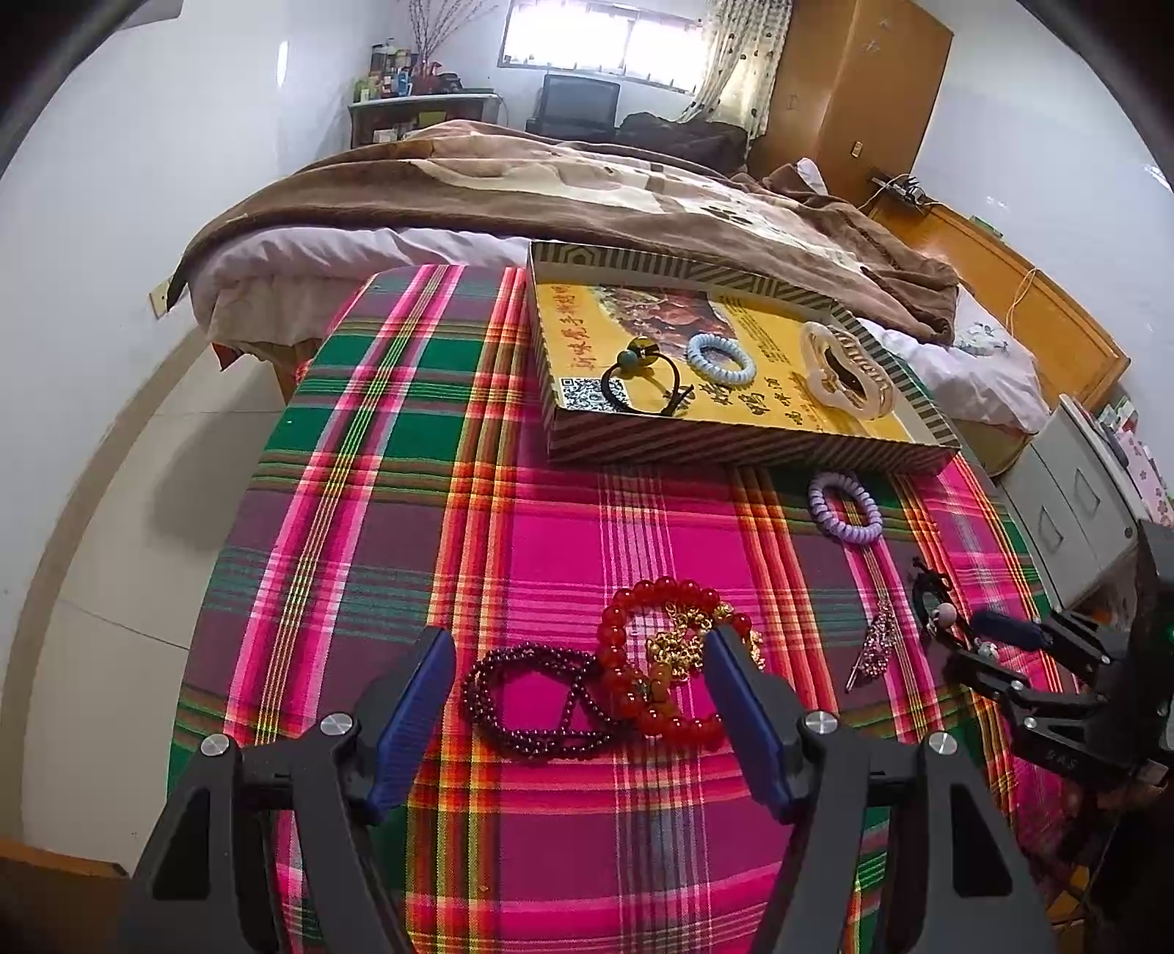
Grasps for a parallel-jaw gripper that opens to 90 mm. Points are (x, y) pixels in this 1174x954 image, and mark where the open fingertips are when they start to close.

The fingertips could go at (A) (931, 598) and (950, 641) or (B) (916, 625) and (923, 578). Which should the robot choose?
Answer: A

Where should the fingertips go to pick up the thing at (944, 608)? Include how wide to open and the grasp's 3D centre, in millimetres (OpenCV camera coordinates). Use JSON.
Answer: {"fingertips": [[908, 591], [969, 647]], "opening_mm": 62, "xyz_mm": [208, 62, 195]}

